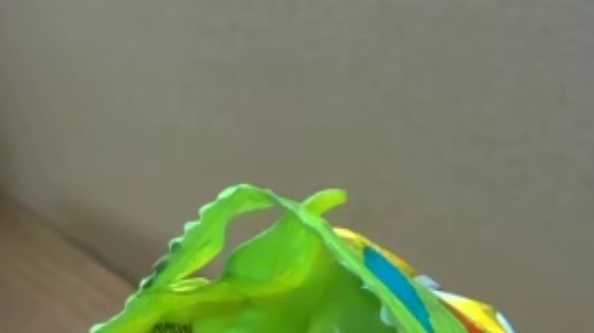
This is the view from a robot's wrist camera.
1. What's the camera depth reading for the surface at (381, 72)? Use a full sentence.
Looking through the camera, the surface at (381, 72) is about 26.3 centimetres away.
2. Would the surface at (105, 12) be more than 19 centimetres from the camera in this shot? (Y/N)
Y
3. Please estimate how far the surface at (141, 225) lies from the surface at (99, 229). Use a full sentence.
The distance from the surface at (141, 225) to the surface at (99, 229) is 8.0 centimetres.
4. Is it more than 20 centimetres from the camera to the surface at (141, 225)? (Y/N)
Y
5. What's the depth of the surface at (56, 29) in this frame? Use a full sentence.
The estimated depth of the surface at (56, 29) from the camera is 51.0 centimetres.
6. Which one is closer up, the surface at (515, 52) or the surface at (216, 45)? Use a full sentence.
Measured from the camera, the closer of the surface at (515, 52) and the surface at (216, 45) is the surface at (515, 52).
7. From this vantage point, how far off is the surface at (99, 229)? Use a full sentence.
The depth of the surface at (99, 229) is 55.7 centimetres.
